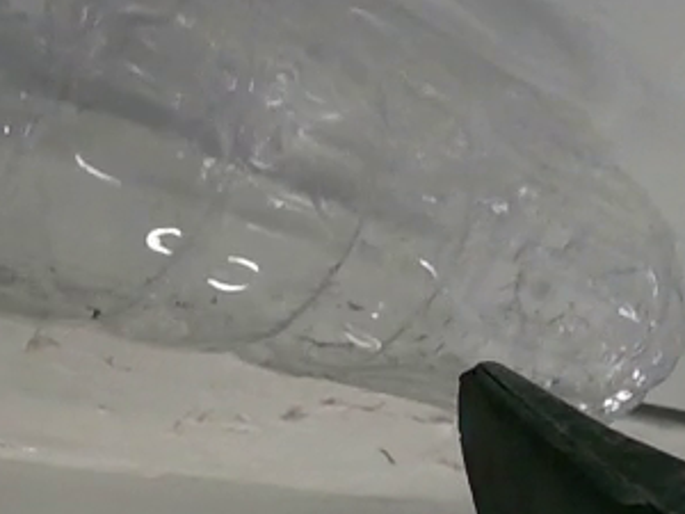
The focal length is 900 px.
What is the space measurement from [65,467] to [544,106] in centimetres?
20.2

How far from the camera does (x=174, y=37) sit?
14.9 cm

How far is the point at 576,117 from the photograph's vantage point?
0.202m

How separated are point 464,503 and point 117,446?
0.676 ft

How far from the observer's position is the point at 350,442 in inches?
12.60

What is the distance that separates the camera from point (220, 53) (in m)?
0.156

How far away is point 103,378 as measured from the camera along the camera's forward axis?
0.806 ft

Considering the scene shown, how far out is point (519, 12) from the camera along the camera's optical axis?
0.568 feet

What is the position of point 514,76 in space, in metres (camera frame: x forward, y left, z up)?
(0.187, -0.034, 0.036)

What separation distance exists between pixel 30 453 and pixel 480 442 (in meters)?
0.182

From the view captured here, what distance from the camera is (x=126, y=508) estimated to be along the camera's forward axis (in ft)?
1.145

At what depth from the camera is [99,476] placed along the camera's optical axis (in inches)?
12.40

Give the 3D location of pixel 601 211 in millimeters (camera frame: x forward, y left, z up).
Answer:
(229, -63, 11)

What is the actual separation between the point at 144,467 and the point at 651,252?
0.176 metres

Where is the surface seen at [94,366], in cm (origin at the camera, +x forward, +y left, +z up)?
(24.0, 6.8, -3.0)

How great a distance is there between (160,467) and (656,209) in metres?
0.179

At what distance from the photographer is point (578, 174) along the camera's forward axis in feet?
0.714
